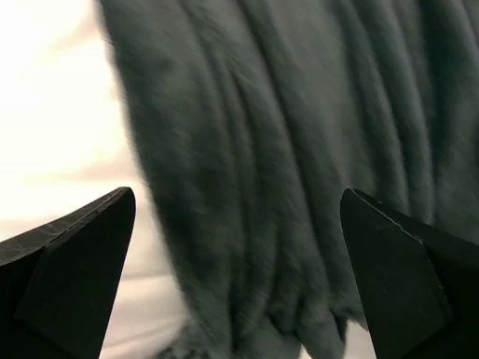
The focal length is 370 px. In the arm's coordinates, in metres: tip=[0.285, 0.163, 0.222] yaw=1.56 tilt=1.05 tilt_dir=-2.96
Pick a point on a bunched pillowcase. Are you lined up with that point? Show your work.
Bunched pillowcase: at (314, 127)
Spot straight below the gripper: (257, 195)
Error right in the picture ~ 0.031 m
Error up in the picture ~ 0.034 m
Picture right, in the arm's axes = (cos(yaw), sin(yaw)) = (cos(1.56), sin(1.56)) = (0.011, 1.000)
Picture up, in the arm's axes = (-sin(yaw), cos(yaw)) = (-1.000, 0.011)
Move = error right * picture right + error up * picture up = 0.031 * (0.011, 1.000) + 0.034 * (-1.000, 0.011) = (-0.034, 0.031) m
New position = tip + move = (0.285, 0.163) + (-0.034, 0.031) = (0.251, 0.194) m
Distance to move = sqrt((-0.034)**2 + 0.031**2) = 0.046 m
Lined up (within 0.02 m)? 0.046 >= 0.02, so no
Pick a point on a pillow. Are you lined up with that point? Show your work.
Pillow: at (25, 89)
Spot straight below the gripper: (257, 195)
Error right in the picture ~ -0.129 m
Error up in the picture ~ 0.060 m
Picture right, in the arm's axes = (cos(yaw), sin(yaw)) = (cos(1.56), sin(1.56)) = (0.011, 1.000)
Picture up, in the arm's axes = (-sin(yaw), cos(yaw)) = (-1.000, 0.011)
Move = error right * picture right + error up * picture up = -0.129 * (0.011, 1.000) + 0.060 * (-1.000, 0.011) = (-0.061, -0.128) m
New position = tip + move = (0.285, 0.163) + (-0.061, -0.128) = (0.224, 0.035) m
Distance to move = sqrt((-0.061)**2 + (-0.128)**2) = 0.142 m
Lined up (within 0.02 m)? 0.142 >= 0.02, so no
